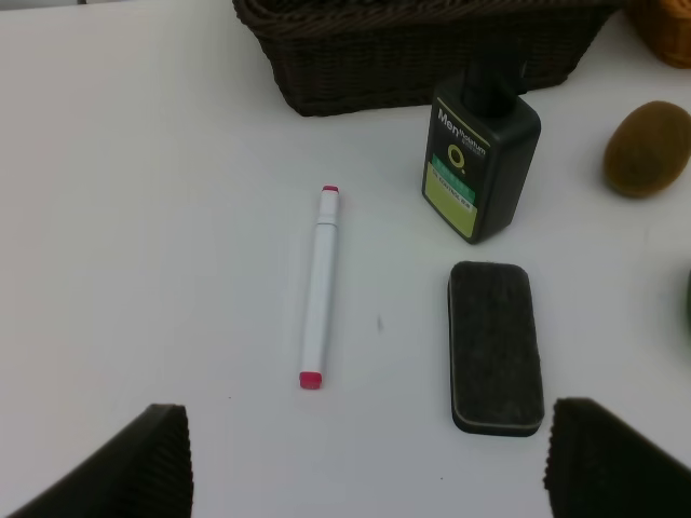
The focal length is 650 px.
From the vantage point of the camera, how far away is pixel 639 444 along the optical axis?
0.100 metres

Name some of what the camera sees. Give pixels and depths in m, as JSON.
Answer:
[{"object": "black eraser", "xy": [495, 346], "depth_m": 0.383}, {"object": "white marker", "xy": [317, 286], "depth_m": 0.421}]

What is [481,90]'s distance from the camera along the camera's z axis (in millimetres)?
348

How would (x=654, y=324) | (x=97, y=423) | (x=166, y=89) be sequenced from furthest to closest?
(x=166, y=89)
(x=654, y=324)
(x=97, y=423)

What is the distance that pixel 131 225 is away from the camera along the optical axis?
17.88 inches

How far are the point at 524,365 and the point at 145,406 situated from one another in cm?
21.7

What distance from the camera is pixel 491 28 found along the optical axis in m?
0.471

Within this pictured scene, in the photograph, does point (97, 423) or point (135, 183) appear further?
point (135, 183)

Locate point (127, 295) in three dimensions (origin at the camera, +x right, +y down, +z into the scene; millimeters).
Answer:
(-142, 21, 419)

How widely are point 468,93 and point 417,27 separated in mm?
122

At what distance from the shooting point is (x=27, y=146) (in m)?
0.498

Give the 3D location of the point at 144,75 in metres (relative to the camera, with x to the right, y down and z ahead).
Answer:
(-0.173, -0.157, 0.553)

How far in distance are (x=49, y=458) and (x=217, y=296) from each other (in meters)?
0.131

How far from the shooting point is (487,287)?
1.341ft

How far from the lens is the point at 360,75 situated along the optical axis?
0.488 m

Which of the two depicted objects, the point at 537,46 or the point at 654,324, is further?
the point at 537,46

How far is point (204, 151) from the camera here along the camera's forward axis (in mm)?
500

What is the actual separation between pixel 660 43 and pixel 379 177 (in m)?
0.279
